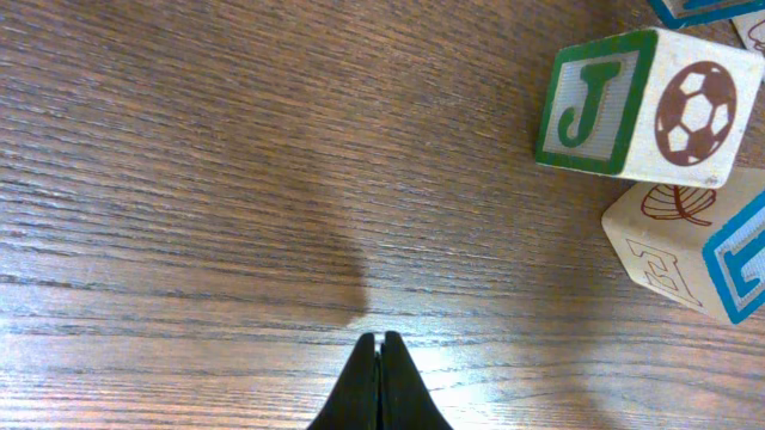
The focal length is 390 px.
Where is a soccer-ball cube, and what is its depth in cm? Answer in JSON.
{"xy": [652, 94], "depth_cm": 7.7}
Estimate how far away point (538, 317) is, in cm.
12.4
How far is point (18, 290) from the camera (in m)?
0.084
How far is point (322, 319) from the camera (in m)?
0.104
